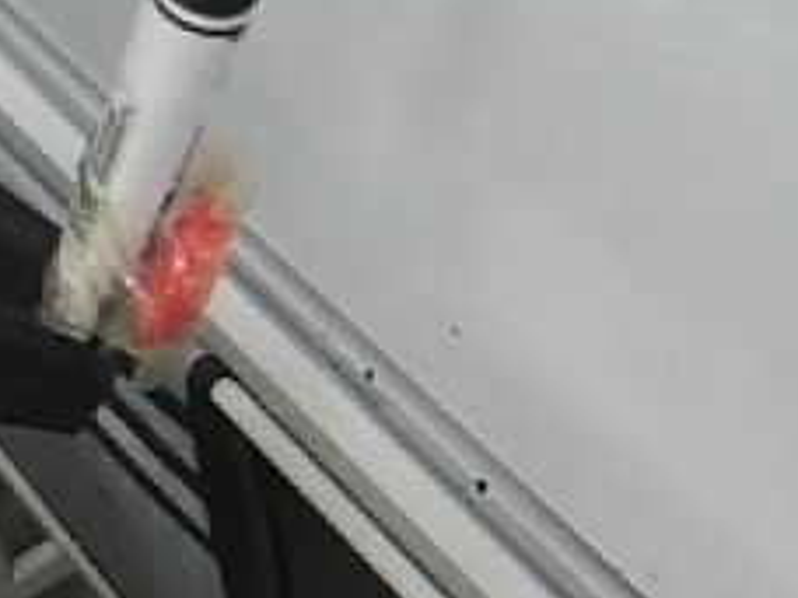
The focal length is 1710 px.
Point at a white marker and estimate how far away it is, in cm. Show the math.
Position in the image: (201, 1)
Edge pixels: (107, 113), (193, 144)
Apparent size = sqrt((193 - 107)^2 + (144 - 113)^2) = 91 px
Physical size ≈ 1.4 cm
Depth = focal length * physical size / apparent size = 1710 * 1.4 / 91 = 26.3 cm
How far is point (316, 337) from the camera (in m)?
0.462
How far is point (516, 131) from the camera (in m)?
0.333
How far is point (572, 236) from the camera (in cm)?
33.6
